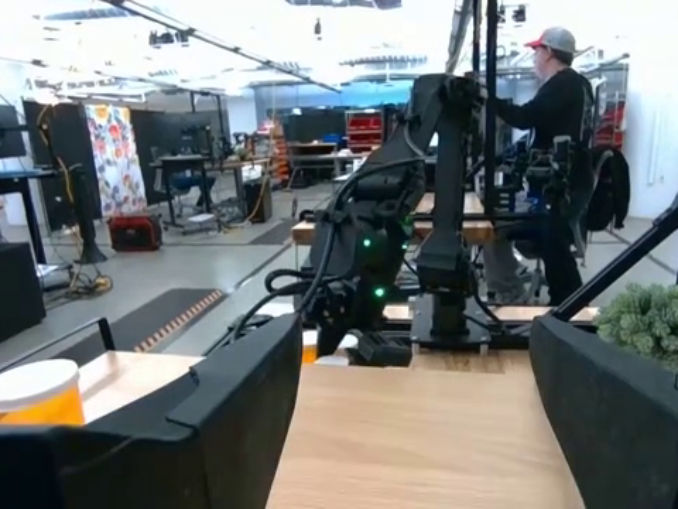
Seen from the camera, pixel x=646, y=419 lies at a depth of 0.06 m.
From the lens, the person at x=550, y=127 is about 1.89 m away.
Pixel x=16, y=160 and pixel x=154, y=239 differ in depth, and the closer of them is pixel x=16, y=160.
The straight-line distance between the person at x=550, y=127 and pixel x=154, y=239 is 3.99 m.
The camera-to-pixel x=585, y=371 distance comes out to 0.08 m.
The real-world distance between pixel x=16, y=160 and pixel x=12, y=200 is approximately 0.36 m.
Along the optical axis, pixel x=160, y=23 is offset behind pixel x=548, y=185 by 3.27 m.
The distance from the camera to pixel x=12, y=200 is 3.86 m.
